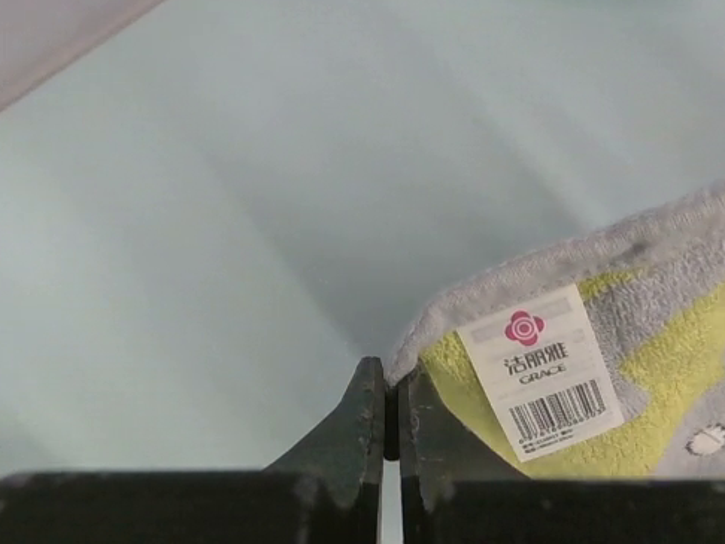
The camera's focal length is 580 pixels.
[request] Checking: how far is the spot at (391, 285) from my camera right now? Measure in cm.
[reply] 51.5
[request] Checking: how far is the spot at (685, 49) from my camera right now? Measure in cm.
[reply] 55.9
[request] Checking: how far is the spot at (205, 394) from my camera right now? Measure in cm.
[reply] 49.9
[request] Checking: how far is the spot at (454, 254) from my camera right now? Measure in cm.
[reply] 52.0
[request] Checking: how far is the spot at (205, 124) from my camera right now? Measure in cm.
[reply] 56.1
